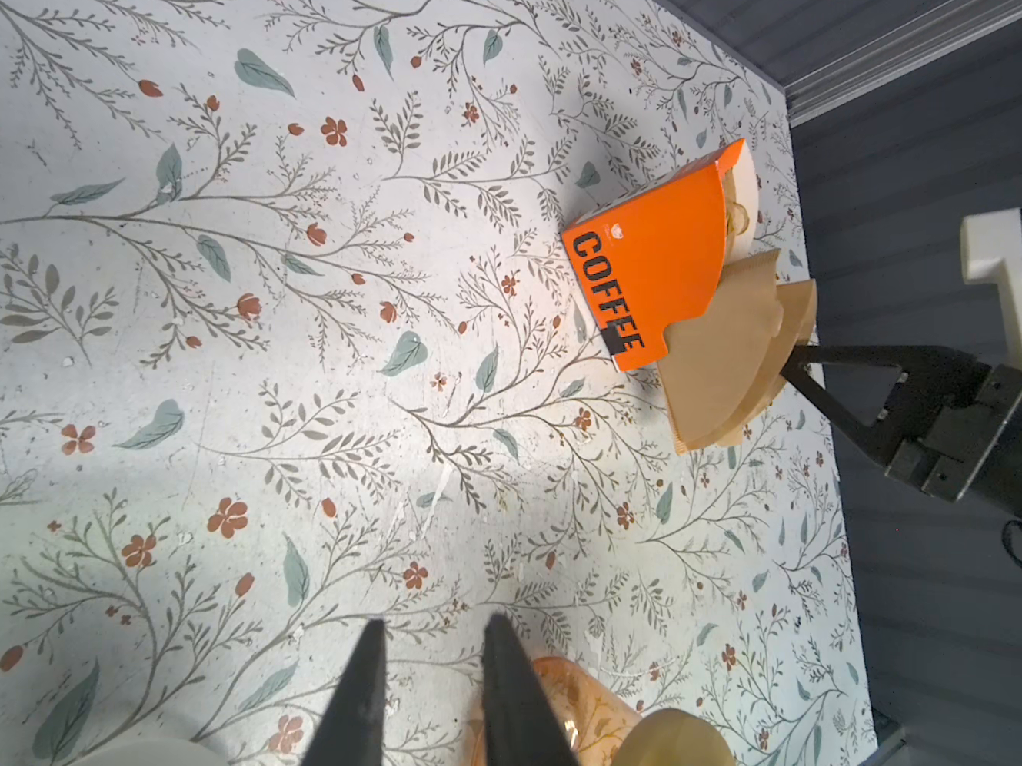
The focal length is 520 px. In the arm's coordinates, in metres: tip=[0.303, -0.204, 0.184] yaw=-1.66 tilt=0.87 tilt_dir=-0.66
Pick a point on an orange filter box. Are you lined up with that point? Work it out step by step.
Orange filter box: at (652, 250)
Going straight down, the gripper lands at: (223, 550)
Gap right in the picture ≈ 0.238 m
Gap up in the picture ≈ 0.166 m
Picture right, in the arm's axes = (cos(yaw), sin(yaw)) = (cos(-1.66), sin(-1.66)) = (-0.089, -0.996)
Picture up, in the arm's axes = (-sin(yaw), cos(yaw)) = (0.996, -0.089)
Move = gap right × picture right + gap up × picture up = 0.238 × (-0.089, -0.996) + 0.166 × (0.996, -0.089) = (0.144, -0.252) m
Target = tip + move = (0.303, -0.204) + (0.144, -0.252) = (0.447, -0.456) m
Length of the move = √(0.144² + (-0.252)²) = 0.290 m
Lined up (within 0.02 m)? 0.290 ≥ 0.02, so no
